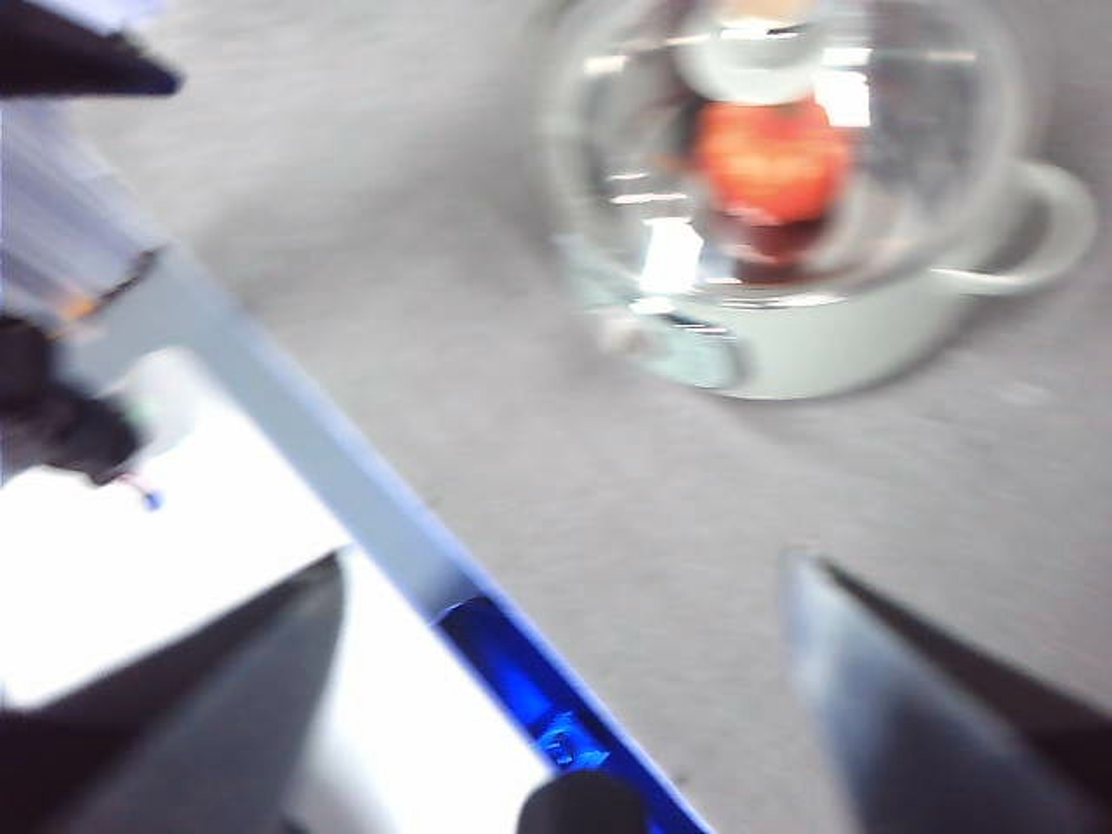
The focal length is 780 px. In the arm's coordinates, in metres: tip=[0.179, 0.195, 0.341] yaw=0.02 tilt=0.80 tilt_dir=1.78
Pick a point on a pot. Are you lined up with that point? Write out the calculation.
Pot: pixel (834, 332)
Spot straight below the gripper: (674, 697)
Gap right in the image ~ 0.088 m
Gap up in the image ~ 0.156 m
Image right, in the arm's axes = (cos(yaw), sin(yaw)) = (cos(0.02), sin(0.02)) = (1.000, 0.020)
Image up, in the arm's axes = (-sin(yaw), cos(yaw)) = (-0.020, 1.000)
Move = gap right * image right + gap up * image up = 0.088 * (1.000, 0.020) + 0.156 * (-0.020, 1.000) = (0.085, 0.158) m
Target = tip + move = (0.179, 0.195) + (0.085, 0.158) = (0.264, 0.353) m
Distance to move = sqrt(0.085**2 + 0.158**2) = 0.179 m
Lined up (within 0.02 m)? 0.179 >= 0.02, so no
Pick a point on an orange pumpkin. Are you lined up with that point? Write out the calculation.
Orange pumpkin: pixel (768, 155)
Spot straight below the gripper: (674, 697)
Gap right in the image ~ 0.066 m
Gap up in the image ~ 0.261 m
Image right, in the arm's axes = (cos(yaw), sin(yaw)) = (cos(0.02), sin(0.02)) = (1.000, 0.020)
Image up, in the arm's axes = (-sin(yaw), cos(yaw)) = (-0.020, 1.000)
Move = gap right * image right + gap up * image up = 0.066 * (1.000, 0.020) + 0.261 * (-0.020, 1.000) = (0.061, 0.262) m
Target = tip + move = (0.179, 0.195) + (0.061, 0.262) = (0.240, 0.457) m
Distance to move = sqrt(0.061**2 + 0.262**2) = 0.269 m
Lined up (within 0.02 m)? 0.269 >= 0.02, so no
